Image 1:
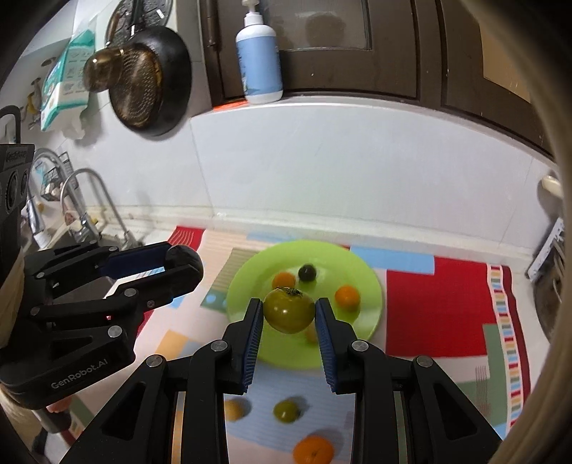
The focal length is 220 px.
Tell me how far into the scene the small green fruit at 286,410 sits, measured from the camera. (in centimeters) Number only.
17.8

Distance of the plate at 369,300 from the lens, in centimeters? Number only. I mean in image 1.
28.3

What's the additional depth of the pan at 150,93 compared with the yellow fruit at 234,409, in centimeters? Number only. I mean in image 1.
5.1

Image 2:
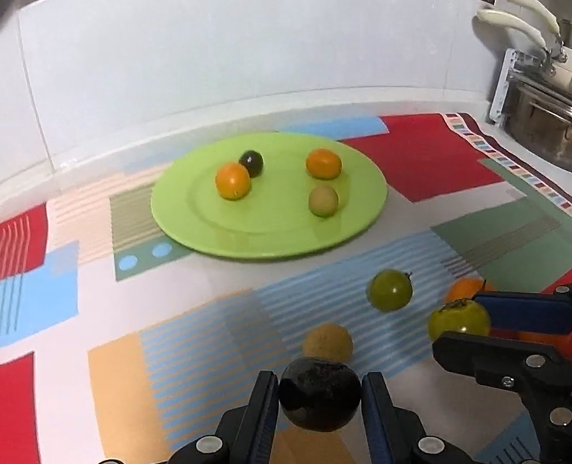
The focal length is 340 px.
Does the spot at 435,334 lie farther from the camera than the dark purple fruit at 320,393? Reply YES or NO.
YES.

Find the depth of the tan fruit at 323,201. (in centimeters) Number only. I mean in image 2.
28.2

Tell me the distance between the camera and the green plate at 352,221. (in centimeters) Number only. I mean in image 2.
26.9

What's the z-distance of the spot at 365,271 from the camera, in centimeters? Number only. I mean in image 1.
31.9

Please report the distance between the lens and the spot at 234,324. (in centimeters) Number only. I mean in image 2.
21.1

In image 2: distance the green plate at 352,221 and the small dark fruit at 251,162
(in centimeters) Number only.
12.6

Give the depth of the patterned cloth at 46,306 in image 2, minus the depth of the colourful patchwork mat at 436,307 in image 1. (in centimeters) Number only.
-4.4

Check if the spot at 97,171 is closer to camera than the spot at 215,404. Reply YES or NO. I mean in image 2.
NO.

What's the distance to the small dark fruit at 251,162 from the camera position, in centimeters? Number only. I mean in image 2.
33.7

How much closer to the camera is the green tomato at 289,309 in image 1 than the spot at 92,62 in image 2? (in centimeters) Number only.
17.8

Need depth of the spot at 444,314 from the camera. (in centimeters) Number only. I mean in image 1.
25.9

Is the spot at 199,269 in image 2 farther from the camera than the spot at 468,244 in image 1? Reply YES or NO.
NO.

